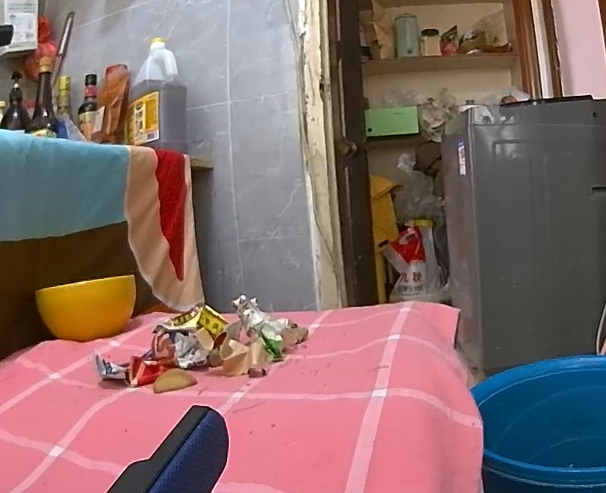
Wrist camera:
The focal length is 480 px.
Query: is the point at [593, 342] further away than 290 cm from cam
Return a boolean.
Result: False
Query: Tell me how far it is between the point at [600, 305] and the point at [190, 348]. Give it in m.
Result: About 1.234 m, straight-line.
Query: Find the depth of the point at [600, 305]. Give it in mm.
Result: Its depth is about 1185 mm.
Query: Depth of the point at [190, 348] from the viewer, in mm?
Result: Looks like 428 mm.
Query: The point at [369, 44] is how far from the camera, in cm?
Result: About 209.9 cm from the camera.
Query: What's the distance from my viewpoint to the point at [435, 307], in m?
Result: I'd estimate 0.526 m.
